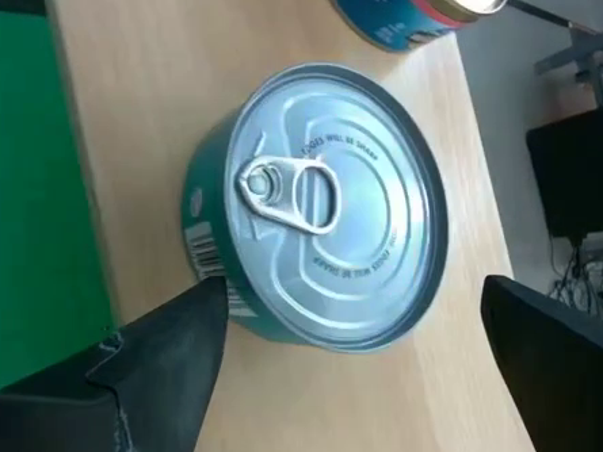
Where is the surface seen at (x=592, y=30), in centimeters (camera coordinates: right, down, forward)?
(222.4, -149.5, 321.7)

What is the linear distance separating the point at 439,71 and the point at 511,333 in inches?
6.60

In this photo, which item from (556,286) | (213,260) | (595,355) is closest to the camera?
(595,355)

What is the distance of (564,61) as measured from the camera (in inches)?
97.68

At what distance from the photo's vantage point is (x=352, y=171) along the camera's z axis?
5.23 inches

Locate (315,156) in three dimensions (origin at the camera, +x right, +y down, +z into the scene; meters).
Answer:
(0.004, -0.020, 0.126)

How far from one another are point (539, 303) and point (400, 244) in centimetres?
5.8

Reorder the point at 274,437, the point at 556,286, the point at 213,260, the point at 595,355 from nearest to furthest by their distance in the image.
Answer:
the point at 595,355, the point at 213,260, the point at 274,437, the point at 556,286

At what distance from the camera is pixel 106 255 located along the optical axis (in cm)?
12.1

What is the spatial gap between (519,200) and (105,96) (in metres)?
2.342

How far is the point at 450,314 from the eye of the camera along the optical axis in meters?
0.196

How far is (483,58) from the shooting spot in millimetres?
2198

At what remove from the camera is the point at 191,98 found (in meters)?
0.140

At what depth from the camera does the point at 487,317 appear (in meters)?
0.103

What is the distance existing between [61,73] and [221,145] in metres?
0.053

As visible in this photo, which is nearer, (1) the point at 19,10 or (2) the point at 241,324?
(2) the point at 241,324

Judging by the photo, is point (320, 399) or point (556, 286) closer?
point (320, 399)

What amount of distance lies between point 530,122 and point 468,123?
98.39 inches

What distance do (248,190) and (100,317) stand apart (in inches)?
7.18

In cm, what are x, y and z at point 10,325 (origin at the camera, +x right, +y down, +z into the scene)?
(-14.6, 5.0, 22.7)

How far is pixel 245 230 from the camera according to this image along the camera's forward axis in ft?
0.358

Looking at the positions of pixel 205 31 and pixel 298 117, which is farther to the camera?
pixel 205 31

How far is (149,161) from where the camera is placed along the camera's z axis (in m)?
0.130
